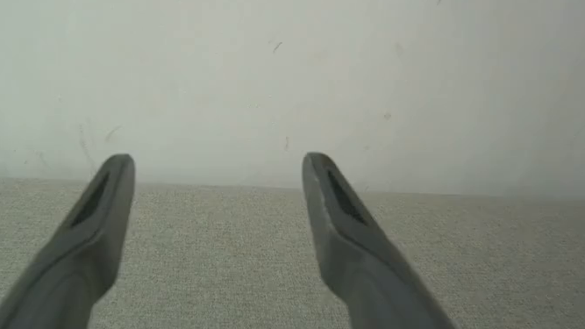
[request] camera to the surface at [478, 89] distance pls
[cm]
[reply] 57.4 cm
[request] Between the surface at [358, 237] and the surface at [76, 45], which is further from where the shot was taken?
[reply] The surface at [76, 45]
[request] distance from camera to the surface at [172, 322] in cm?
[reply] 28.1 cm
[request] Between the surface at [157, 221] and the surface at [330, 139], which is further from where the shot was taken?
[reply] The surface at [330, 139]
